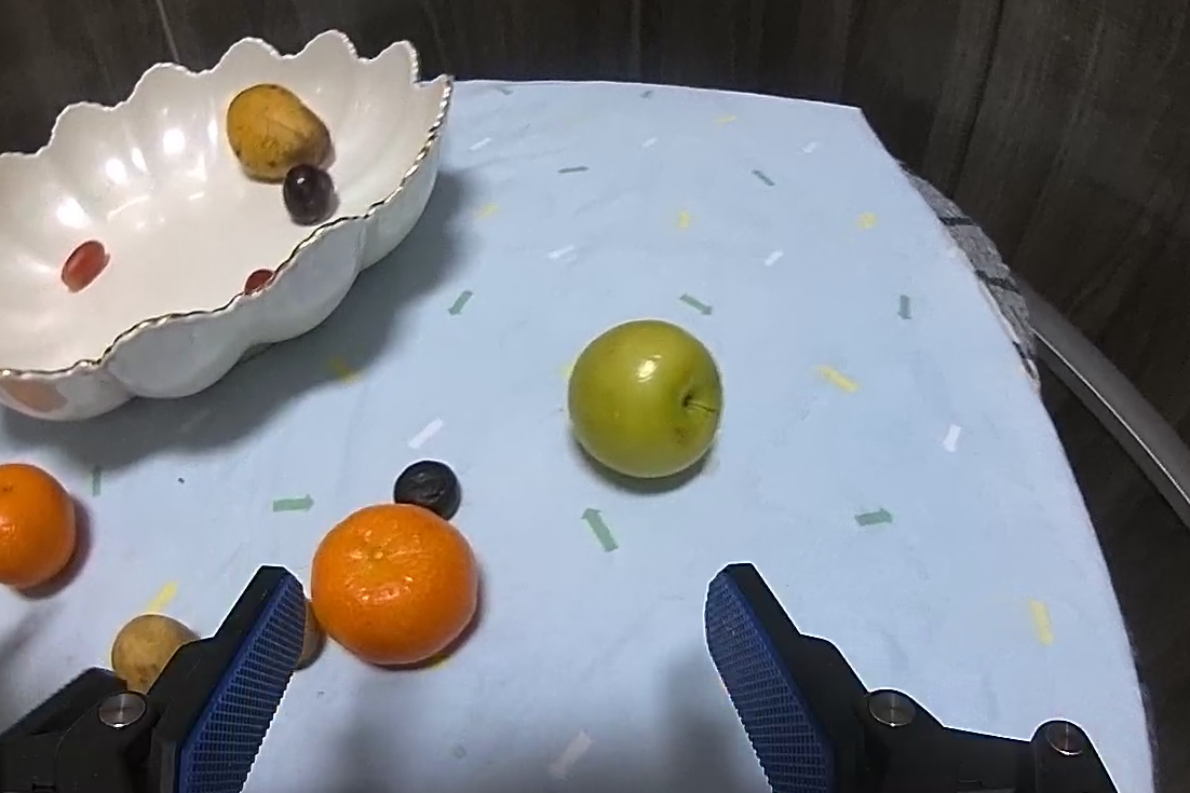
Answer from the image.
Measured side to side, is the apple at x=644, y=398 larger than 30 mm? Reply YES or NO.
YES
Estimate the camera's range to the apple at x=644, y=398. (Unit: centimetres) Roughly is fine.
18 cm
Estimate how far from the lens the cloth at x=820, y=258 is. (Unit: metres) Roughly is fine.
0.27 m
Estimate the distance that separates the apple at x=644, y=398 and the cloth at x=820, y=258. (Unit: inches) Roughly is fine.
6 in
